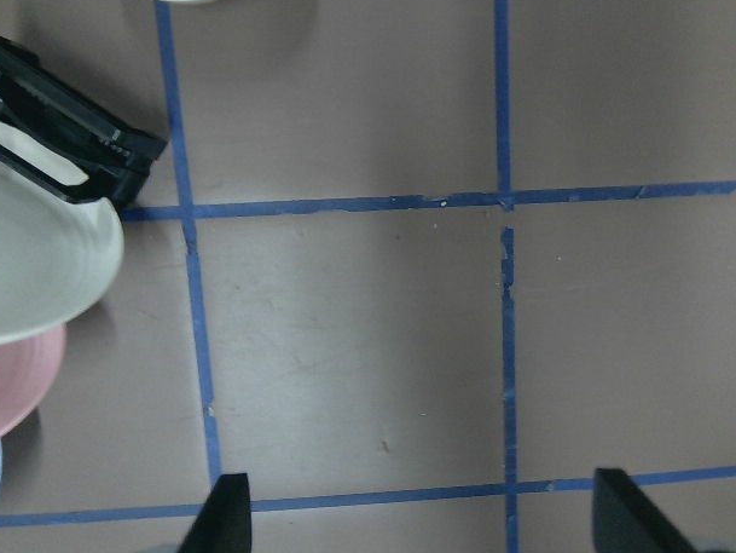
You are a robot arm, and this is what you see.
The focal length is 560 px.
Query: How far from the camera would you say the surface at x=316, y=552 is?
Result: 0.460 metres
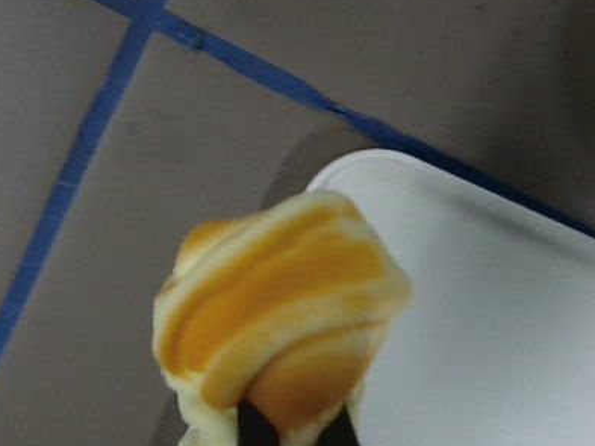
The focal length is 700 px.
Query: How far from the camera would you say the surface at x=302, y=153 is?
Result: 0.310 metres
